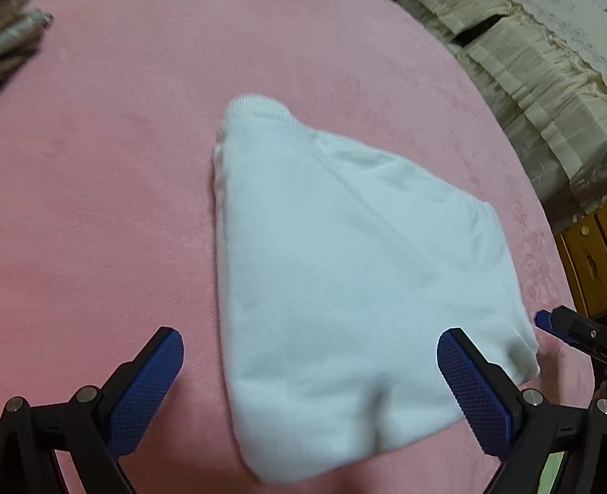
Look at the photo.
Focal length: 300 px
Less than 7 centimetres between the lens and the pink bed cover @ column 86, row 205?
no
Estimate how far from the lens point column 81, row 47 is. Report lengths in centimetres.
23.6 centimetres or so.
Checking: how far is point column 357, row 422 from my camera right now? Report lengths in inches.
It's roughly 6.4 inches from the lens.
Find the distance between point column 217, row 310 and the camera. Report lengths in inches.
Approximately 7.0 inches.
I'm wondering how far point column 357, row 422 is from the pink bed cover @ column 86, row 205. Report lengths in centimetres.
Just about 23.0 centimetres.
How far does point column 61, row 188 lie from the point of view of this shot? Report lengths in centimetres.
Maybe 16.8 centimetres.
